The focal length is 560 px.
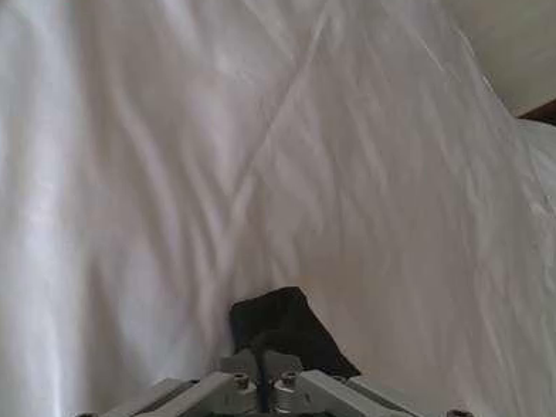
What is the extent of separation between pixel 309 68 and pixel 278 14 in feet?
0.19

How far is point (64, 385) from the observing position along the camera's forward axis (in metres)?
0.21

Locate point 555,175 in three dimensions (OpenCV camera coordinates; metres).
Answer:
(0.707, -0.084, 1.507)

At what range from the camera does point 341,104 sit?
1.885 feet

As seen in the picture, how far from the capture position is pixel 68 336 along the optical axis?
22.2cm

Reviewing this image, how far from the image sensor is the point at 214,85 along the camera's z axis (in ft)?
1.33

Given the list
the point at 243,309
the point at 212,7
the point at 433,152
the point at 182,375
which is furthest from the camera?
the point at 433,152

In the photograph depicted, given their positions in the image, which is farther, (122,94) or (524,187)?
(524,187)

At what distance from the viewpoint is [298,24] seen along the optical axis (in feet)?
1.84

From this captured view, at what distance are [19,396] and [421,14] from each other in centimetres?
102.2

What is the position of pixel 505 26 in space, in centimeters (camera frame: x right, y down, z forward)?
(129.4, -104.1, 337.8)

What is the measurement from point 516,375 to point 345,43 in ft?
1.50

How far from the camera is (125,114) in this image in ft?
1.02

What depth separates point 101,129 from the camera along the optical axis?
0.29 m

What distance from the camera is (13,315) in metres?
0.21

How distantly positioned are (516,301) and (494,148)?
15.00 inches

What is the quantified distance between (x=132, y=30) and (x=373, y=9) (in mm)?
542

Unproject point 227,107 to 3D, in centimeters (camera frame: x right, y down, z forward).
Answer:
(-3.7, -7.3, 40.5)

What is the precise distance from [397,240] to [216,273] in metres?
0.29

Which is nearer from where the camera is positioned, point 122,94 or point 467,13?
point 122,94

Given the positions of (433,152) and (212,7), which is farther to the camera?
(433,152)

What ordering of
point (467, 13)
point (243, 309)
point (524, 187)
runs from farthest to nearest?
point (467, 13), point (524, 187), point (243, 309)

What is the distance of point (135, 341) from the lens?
0.820 ft
